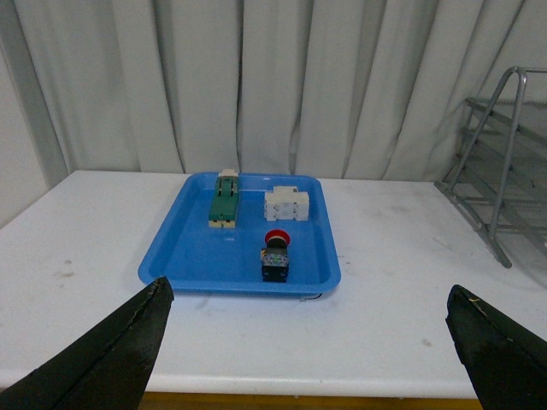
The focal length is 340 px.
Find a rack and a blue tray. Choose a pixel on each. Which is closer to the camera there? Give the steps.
Rack: at (483, 175), depth ≈ 59.4 cm
Blue tray: at (202, 258), depth ≈ 51.1 cm
Comparison: 51.1 < 59.4
Closer to the camera: blue tray
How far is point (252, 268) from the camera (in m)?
0.495
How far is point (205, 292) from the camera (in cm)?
45.1
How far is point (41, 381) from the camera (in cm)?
6.1
